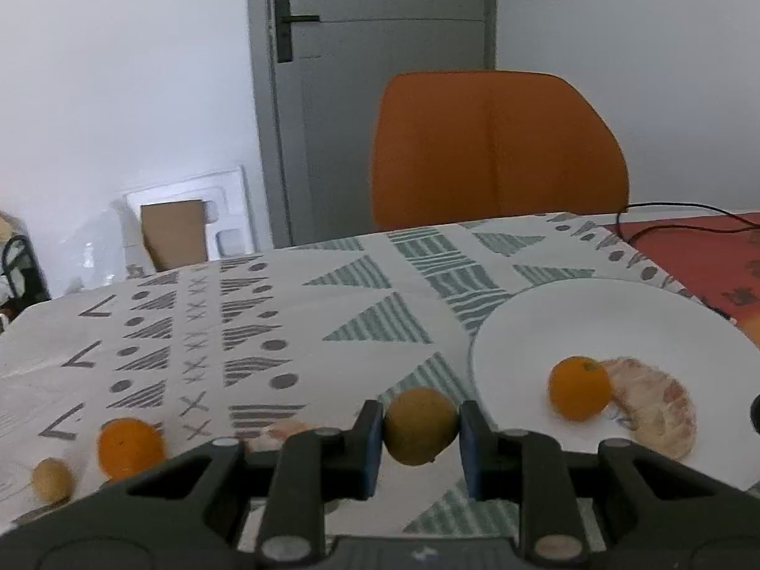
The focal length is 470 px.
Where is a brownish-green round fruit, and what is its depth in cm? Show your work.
Position in the image: (419, 425)
Endpoints: (421, 387), (421, 465)
Span in the image = 465 - 387 = 78 px
True span ≈ 2.4 cm
Depth = focal length · true span / span in the image = 470 · 2.4 / 78 = 14.5 cm
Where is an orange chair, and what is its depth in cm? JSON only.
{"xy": [493, 148], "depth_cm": 76.8}
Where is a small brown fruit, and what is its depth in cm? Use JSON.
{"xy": [52, 477], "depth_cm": 19.1}
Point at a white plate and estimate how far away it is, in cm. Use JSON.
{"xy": [666, 315], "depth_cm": 31.2}
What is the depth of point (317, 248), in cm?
47.1
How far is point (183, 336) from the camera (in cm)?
33.9
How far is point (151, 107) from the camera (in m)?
1.278
